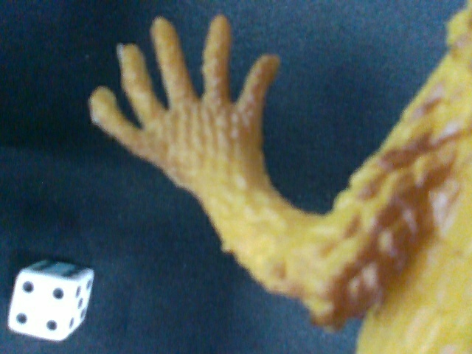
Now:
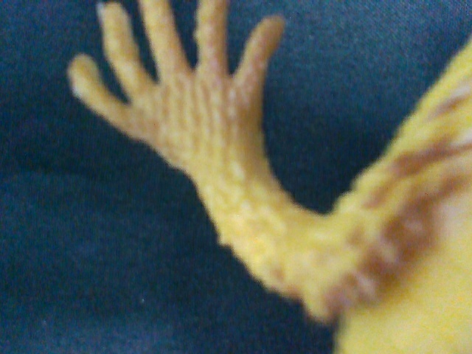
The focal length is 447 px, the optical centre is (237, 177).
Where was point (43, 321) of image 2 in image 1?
[183, 264]
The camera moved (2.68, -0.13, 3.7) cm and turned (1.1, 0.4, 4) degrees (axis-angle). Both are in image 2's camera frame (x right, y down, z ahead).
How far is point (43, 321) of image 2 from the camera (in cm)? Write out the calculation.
Same point in image 1: (183, 264)
Lens distortion: small
Without the rotation = (183, 264) rotated by (-1.1, -0.4, -4) degrees = (186, 277)
Parallax in x = 186 − 43 = 143 px
Pixels from centre = 186 − 237 = -51 px
Depth = (focal length × move right − pixels from centre × move ahead) / parallax = (447 × 2.68 − (-51) × 3.7) / 143 = (1197.96 − (-188.7)) / 143 = 1386.66 / 143 = 9.7 cm
